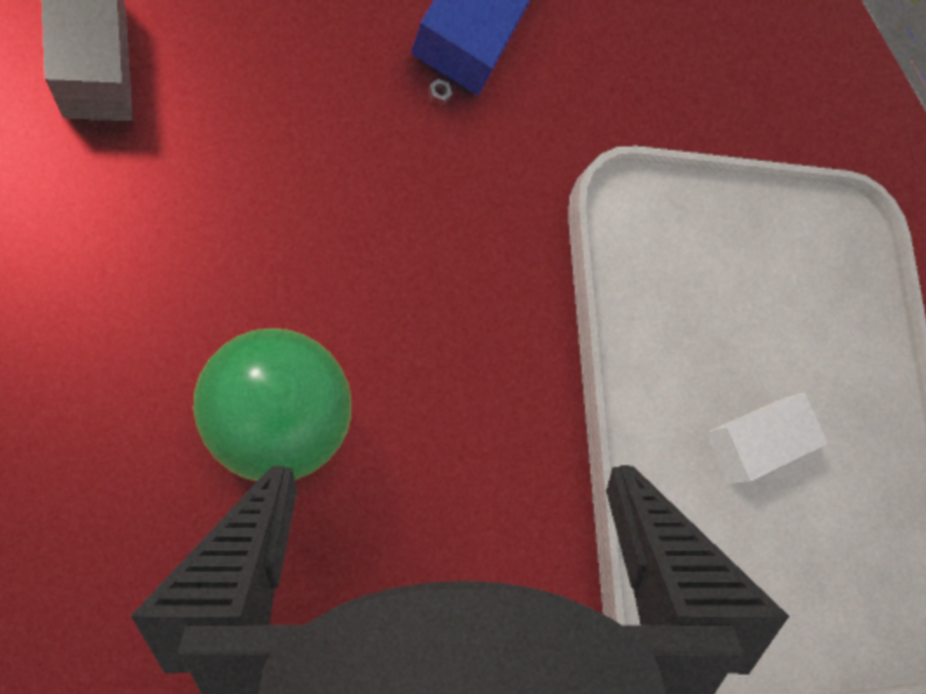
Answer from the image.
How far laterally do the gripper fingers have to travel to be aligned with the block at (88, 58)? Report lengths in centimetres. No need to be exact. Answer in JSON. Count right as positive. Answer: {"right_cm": -14}
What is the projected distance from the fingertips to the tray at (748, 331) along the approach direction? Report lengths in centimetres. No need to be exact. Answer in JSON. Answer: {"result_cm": 17}
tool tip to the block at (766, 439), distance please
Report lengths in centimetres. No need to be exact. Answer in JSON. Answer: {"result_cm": 21}
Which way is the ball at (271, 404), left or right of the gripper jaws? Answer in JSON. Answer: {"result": "left"}
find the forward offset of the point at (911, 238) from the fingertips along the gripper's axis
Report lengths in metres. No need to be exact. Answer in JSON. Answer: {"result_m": 0.24}
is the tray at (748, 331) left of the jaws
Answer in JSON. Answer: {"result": false}
